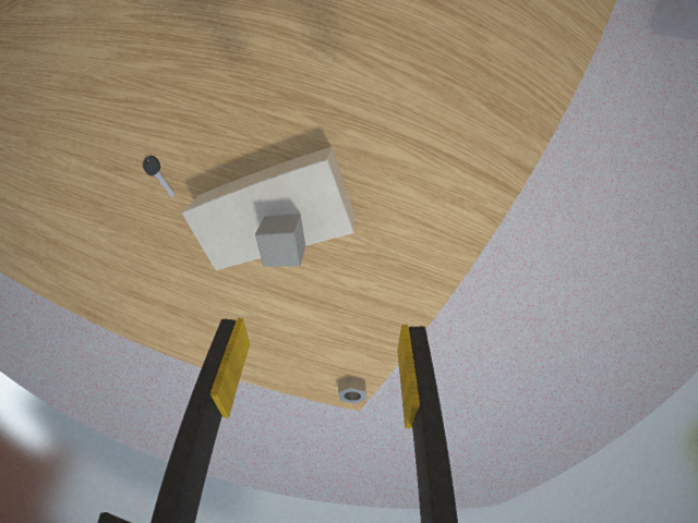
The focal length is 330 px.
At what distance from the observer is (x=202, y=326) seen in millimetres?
401

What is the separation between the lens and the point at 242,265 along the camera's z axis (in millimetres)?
340

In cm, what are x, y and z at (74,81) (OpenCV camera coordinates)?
(-28.0, -18.4, 21.6)

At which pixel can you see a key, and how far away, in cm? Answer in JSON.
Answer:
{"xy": [155, 171], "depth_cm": 27.5}

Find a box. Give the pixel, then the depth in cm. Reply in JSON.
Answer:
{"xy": [272, 195], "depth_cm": 25.3}

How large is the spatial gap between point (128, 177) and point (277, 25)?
0.21 m

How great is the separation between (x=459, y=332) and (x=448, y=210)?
142.6cm

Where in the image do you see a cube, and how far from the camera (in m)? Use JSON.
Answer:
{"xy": [280, 241], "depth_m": 0.241}

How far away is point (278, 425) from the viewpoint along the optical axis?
223.9 centimetres

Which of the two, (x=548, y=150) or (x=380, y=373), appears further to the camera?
(x=548, y=150)

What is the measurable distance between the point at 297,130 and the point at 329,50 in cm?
7.2

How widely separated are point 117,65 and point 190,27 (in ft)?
0.28

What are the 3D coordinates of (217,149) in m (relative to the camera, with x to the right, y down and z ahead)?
(-0.118, -0.100, 0.267)

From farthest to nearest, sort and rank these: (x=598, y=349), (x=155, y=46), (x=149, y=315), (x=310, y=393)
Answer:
(x=598, y=349)
(x=310, y=393)
(x=149, y=315)
(x=155, y=46)

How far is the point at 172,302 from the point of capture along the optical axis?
37.9 cm

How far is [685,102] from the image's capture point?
2.578ft

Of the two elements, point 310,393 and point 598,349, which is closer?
point 310,393

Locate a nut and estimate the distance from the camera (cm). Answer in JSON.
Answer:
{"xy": [352, 386], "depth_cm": 43.3}

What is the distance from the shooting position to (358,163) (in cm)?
27.4

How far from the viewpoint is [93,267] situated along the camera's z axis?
0.35m

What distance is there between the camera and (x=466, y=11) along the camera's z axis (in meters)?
0.19
